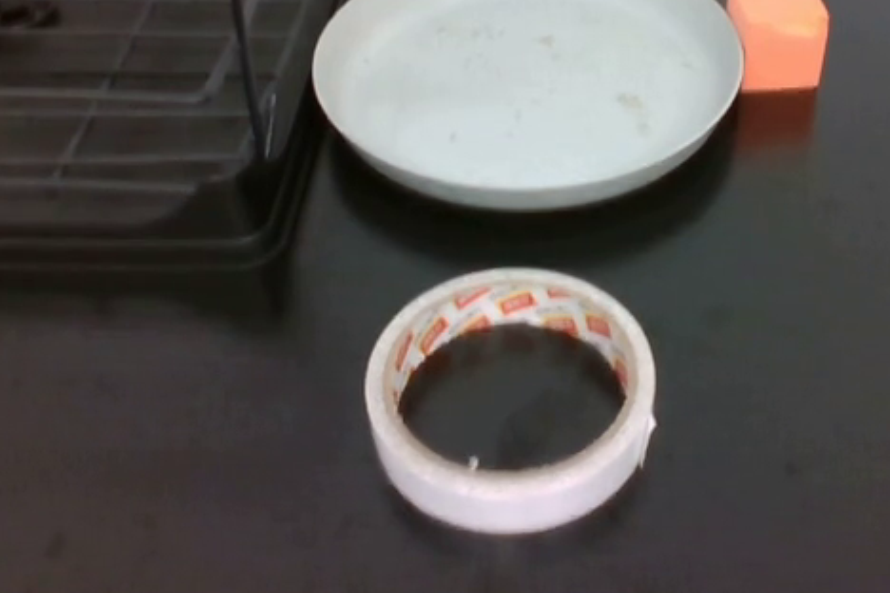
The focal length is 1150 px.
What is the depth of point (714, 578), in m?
0.340
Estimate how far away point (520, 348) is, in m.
0.405
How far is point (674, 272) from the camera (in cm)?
43.7
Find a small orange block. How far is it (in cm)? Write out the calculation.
Pixel: (780, 18)
Edge pixels: (741, 37), (828, 30)
Size in the image = √((828 - 741)² + (37 - 30)²) = 87 px
Actual size ≈ 3.8 cm
Depth = focal length × actual size / size in the image = 1150 × 3.8 / 87 = 50.2 cm
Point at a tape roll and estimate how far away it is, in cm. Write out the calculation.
Pixel: (537, 498)
Edge pixels: (367, 401), (653, 401)
Size in the image = 653 - 367 = 286 px
Actual size ≈ 9.0 cm
Depth = focal length × actual size / size in the image = 1150 × 9.0 / 286 = 36.2 cm
